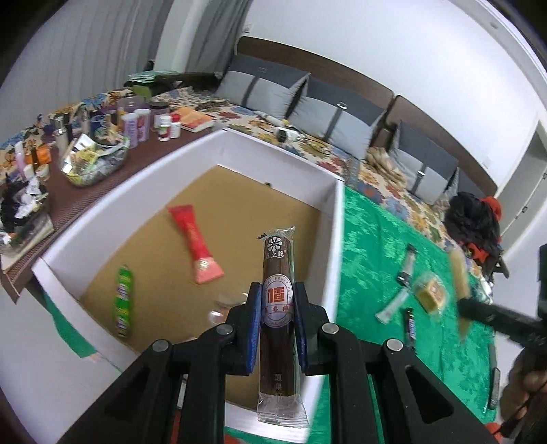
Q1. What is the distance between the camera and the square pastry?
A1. I'd say 0.379 m.

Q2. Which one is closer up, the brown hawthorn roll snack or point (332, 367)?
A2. Point (332, 367) is closest.

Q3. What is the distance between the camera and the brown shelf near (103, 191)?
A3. Maybe 0.399 m.

